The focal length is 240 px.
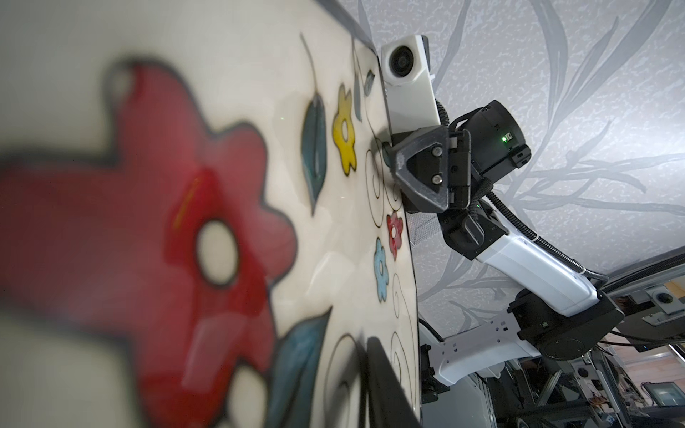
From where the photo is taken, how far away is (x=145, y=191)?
0.04m

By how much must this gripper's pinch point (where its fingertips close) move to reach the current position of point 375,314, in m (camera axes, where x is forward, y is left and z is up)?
(0.015, -0.016, 0.008)

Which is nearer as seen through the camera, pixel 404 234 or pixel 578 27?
pixel 404 234

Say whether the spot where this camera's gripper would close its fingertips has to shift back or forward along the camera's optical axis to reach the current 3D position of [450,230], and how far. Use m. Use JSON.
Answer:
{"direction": "forward", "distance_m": 0.196}

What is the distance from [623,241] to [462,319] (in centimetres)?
47.2

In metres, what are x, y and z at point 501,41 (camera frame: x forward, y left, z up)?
(0.539, -0.359, 0.362)

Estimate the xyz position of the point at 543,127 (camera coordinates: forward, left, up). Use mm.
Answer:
(579, -487, 193)

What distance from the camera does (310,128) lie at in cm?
6.9

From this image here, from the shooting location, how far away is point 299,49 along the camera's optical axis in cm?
6.6

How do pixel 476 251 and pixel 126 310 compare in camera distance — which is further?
pixel 476 251

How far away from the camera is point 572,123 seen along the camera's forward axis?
0.56 m

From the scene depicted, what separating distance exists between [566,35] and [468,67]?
187mm

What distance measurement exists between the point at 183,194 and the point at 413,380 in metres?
0.17

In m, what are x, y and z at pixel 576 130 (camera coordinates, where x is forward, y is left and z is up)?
(0.563, -0.552, 0.183)

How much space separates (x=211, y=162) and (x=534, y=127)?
754mm

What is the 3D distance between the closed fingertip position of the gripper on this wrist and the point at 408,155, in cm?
12.2

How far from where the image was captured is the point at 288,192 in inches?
2.41

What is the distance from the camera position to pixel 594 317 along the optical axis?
325mm

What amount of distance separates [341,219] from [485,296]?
0.88 m

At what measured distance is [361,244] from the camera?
0.10 meters

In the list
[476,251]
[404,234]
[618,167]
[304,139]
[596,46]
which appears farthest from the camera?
[618,167]

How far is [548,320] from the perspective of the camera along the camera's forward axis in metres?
0.37

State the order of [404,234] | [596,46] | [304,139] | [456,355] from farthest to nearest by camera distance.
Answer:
1. [596,46]
2. [456,355]
3. [404,234]
4. [304,139]

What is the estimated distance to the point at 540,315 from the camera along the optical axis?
0.38 metres

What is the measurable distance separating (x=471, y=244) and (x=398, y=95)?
187mm

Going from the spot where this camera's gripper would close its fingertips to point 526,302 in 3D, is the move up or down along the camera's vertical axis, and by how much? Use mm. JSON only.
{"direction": "down", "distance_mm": 93}

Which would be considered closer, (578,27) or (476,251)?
(476,251)
